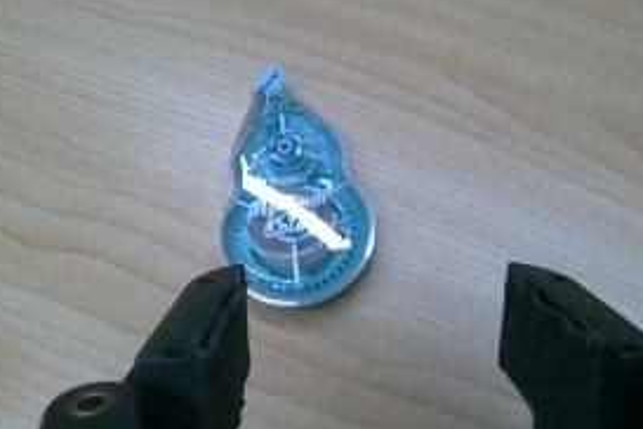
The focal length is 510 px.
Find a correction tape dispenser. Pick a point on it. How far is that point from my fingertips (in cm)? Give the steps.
Where the fingertips would meet: at (371, 303), depth ≈ 11.2 cm
Correction tape dispenser: at (295, 229), depth ≈ 16.3 cm
Forward = object depth - fingertip depth = 16.3 - 11.2 = 5.1 cm
Right of the fingertips ≈ -2.0 cm
Down from the fingertips ≈ -2.0 cm
Distance = √(forward² + right² + down²) = √(5.1² + (-2.0)² + (-2.0)²) = 5.8 cm
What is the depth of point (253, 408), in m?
0.16
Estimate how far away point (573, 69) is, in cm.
19.6
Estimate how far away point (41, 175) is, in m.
0.20
